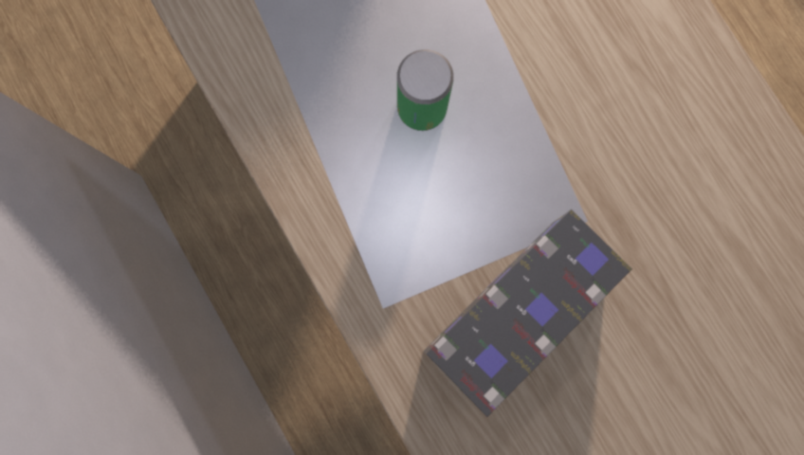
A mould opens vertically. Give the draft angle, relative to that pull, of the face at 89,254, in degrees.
0
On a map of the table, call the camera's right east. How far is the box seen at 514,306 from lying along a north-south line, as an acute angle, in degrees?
45
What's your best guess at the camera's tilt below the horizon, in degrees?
82
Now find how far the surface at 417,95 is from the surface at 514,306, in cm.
26.3
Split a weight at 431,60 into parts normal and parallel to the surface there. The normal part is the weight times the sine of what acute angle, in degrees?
90
